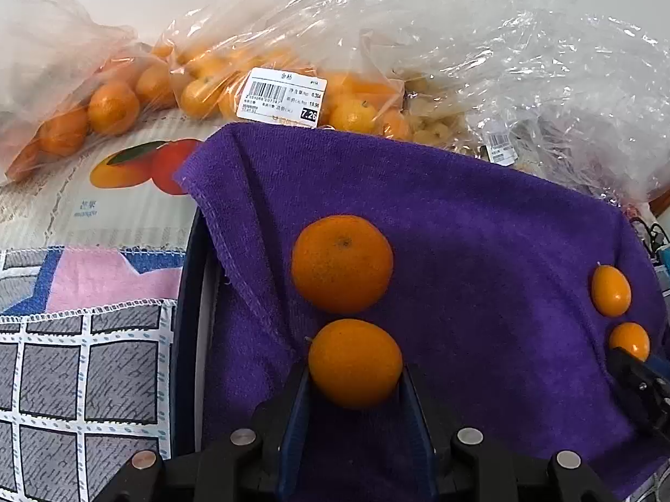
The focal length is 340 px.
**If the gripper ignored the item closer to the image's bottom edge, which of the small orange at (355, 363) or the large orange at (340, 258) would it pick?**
The large orange

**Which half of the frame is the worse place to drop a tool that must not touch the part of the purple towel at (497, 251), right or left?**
Right

